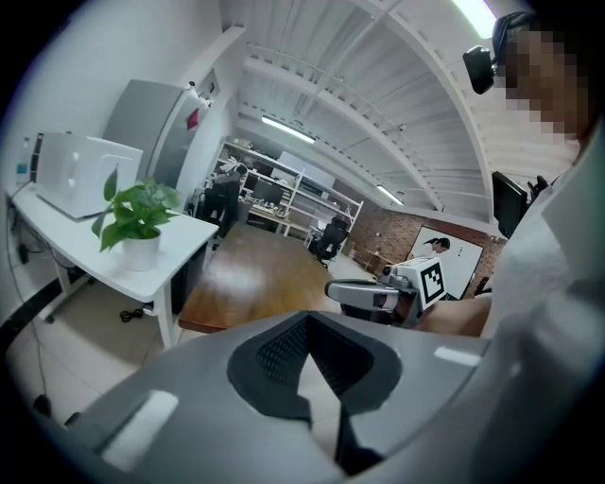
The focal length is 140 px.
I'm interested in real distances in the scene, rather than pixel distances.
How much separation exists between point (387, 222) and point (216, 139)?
5.198m

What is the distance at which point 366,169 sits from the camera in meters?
3.616

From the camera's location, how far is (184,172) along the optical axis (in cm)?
155.2

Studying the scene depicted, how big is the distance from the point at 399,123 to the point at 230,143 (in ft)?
10.281

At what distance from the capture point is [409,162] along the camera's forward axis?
2244 millimetres

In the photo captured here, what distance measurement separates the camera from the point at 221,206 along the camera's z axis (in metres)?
1.946

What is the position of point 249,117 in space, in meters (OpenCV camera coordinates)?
(-1.393, -3.076, 2.723)

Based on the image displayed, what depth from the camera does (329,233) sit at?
2.631 meters

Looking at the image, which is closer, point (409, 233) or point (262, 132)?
point (262, 132)

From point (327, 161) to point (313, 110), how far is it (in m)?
1.618

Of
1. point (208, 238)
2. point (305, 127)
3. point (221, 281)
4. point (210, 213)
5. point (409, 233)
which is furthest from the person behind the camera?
point (409, 233)

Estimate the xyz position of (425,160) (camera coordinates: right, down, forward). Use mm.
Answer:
(2207, -1516, 1955)

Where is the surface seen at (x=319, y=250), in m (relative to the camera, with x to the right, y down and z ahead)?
(0.271, 0.145, 2.699)

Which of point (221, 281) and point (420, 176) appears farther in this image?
point (420, 176)

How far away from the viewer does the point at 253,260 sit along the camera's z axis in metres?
0.572

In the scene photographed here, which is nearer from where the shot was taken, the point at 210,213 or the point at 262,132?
the point at 210,213

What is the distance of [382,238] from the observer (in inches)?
175.18

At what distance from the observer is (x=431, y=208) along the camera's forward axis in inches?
131.09

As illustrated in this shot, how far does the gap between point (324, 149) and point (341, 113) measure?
1.510 m

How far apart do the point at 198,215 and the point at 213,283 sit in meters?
2.681

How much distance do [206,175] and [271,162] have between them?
144.2 cm

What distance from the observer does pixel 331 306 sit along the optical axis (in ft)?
1.542

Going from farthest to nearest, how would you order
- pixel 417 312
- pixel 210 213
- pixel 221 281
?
pixel 210 213
pixel 221 281
pixel 417 312
